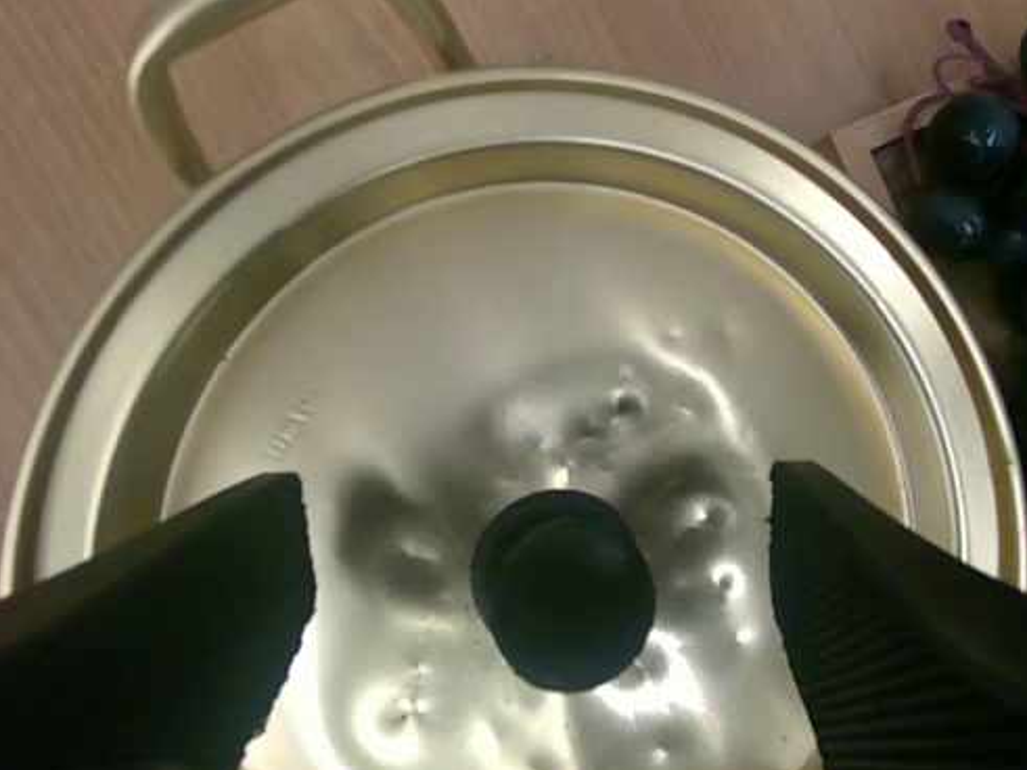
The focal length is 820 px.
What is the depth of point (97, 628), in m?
0.07
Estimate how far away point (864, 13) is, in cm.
24.0
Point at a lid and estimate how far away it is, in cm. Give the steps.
Location: (482, 289)
Opposite edges: (32, 449), (1011, 449)
Span in pixels = 1011 - 32 = 979 px
Real span ≈ 16.8 cm
Depth = focal length × real span / span in pixels = 820 × 16.8 / 979 = 14.1 cm
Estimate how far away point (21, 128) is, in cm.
19.8
